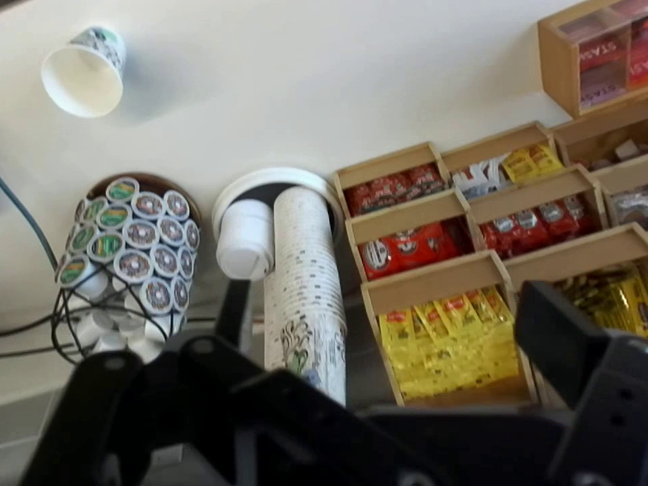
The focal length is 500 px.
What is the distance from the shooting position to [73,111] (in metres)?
0.577

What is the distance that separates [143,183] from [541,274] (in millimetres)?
565

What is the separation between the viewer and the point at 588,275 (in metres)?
0.593

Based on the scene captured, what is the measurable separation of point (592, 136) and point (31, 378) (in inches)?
43.42

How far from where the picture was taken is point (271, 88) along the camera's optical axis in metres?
0.702

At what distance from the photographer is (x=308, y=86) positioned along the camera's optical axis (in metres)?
0.707

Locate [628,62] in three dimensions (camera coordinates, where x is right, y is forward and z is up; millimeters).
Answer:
(383, 656, 228)

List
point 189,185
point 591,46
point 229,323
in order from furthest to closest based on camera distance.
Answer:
point 189,185 → point 591,46 → point 229,323

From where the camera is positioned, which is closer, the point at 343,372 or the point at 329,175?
the point at 343,372

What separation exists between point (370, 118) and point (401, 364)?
36.4cm

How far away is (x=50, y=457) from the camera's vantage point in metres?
0.078

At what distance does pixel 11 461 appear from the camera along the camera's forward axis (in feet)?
2.811

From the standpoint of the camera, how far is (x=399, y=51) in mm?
689

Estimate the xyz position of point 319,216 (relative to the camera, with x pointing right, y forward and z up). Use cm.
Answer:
(-0.8, 76.7, 4.1)

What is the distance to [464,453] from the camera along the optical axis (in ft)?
0.285

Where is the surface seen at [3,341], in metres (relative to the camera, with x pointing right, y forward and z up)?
(-0.657, 0.974, -0.202)

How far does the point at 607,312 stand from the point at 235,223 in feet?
1.690

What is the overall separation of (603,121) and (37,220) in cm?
90.7

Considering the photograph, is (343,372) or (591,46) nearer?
(343,372)

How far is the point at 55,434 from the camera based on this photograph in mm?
83

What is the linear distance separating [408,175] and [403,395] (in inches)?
12.84

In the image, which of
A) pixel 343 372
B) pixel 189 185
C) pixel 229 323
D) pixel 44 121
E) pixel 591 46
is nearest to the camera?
pixel 229 323

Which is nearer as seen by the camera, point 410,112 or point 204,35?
point 204,35
